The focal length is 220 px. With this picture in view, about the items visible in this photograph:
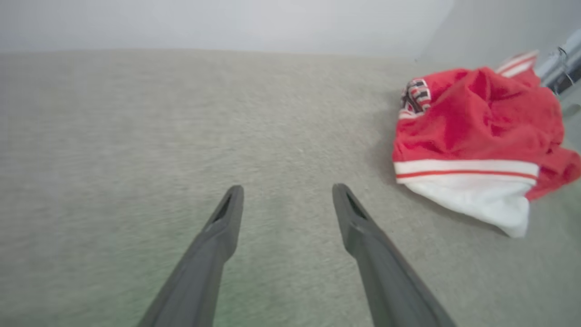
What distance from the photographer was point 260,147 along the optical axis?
0.188 m

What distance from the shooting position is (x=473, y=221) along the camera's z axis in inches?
7.80

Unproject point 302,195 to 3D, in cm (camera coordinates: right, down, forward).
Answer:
(1.0, 2.9, 17.0)

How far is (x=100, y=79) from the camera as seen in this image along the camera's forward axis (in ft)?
0.664

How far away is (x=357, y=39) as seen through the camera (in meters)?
0.518

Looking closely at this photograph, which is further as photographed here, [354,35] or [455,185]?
[354,35]

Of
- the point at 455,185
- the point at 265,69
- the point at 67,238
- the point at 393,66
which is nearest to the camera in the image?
the point at 67,238

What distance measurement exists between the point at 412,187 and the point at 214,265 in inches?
6.66

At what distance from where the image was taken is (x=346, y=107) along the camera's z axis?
0.821 ft

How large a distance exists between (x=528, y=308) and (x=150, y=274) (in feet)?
0.945

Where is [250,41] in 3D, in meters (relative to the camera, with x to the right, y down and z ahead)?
(-0.073, -0.220, 0.422)

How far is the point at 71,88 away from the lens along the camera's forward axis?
0.621 ft

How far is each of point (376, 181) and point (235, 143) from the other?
125 millimetres

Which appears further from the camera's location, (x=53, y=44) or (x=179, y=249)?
(x=53, y=44)

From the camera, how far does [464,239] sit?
18.5cm

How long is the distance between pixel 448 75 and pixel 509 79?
6.8 centimetres

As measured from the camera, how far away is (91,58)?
0.220 metres
